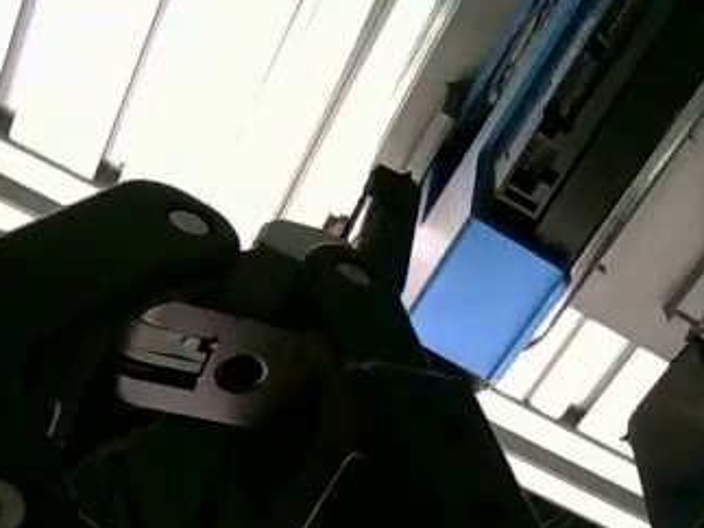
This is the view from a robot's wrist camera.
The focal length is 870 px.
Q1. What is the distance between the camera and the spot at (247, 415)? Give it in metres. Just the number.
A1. 0.104

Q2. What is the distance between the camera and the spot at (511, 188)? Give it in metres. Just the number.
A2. 0.149

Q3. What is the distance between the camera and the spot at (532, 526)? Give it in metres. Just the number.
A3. 0.076

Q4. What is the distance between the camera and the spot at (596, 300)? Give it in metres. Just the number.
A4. 0.310

